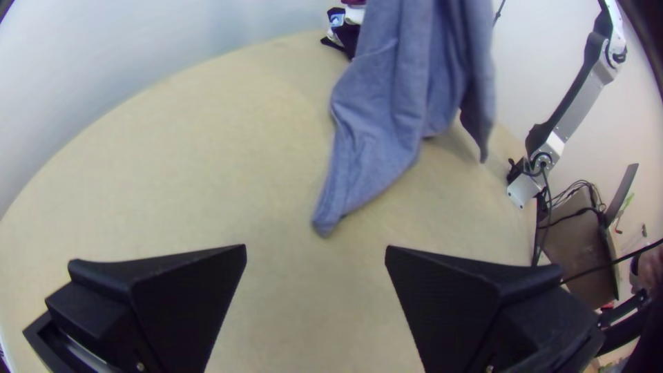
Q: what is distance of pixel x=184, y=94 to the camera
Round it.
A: 36 centimeters
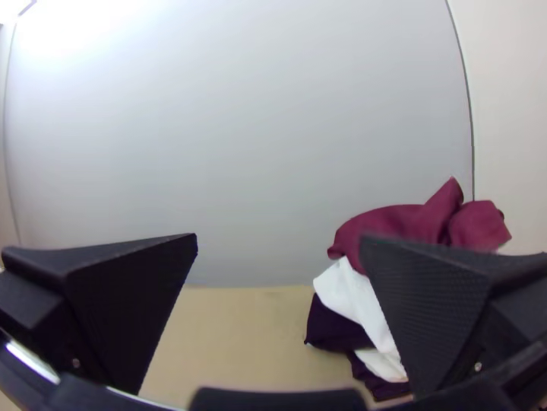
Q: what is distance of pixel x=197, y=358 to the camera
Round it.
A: 36 centimeters
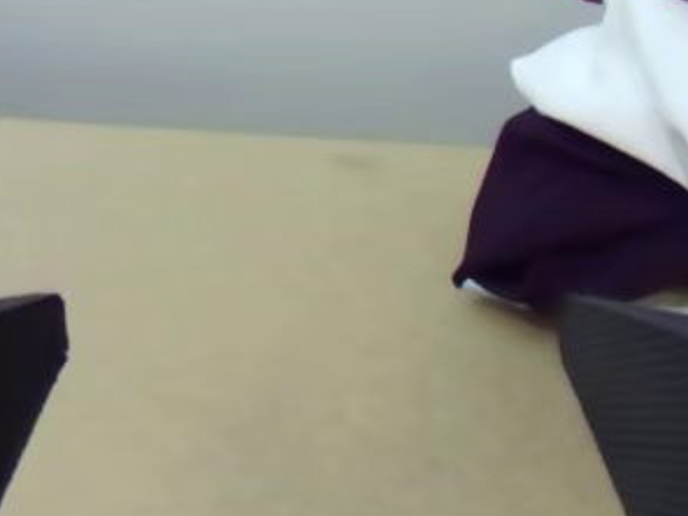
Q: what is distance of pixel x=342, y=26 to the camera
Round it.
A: 65 centimeters
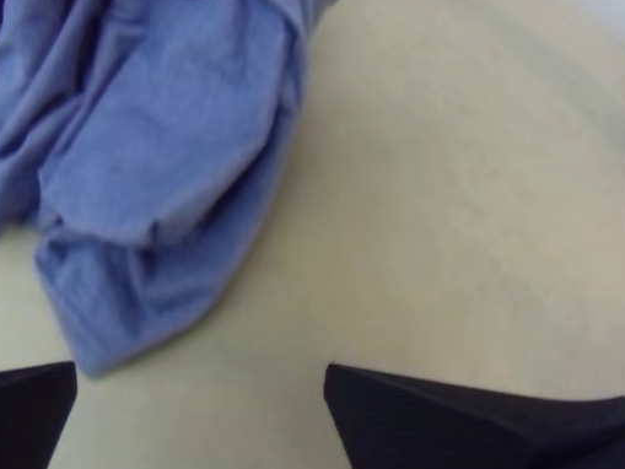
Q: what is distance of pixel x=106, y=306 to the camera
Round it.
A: 17 centimeters
